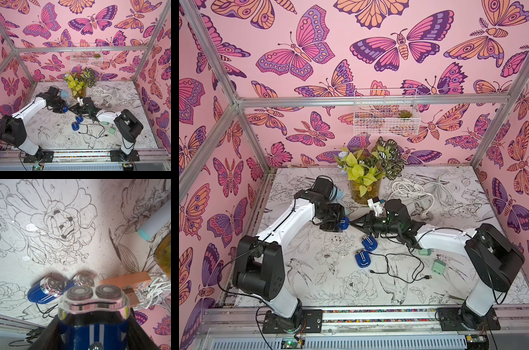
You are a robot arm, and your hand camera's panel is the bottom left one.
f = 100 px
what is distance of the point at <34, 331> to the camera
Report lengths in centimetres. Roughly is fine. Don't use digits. Forty-four centimetres.
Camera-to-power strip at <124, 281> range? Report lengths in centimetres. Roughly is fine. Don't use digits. Twenty-seven centimetres.
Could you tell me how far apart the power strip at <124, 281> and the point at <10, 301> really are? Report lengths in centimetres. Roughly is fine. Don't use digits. Thirty centimetres.
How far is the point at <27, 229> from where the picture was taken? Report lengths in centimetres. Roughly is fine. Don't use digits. Fourteen centimetres.
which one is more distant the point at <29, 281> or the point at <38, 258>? The point at <29, 281>.
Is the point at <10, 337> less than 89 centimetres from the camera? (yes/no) Yes.
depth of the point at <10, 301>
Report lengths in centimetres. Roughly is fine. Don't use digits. Twenty-six centimetres.
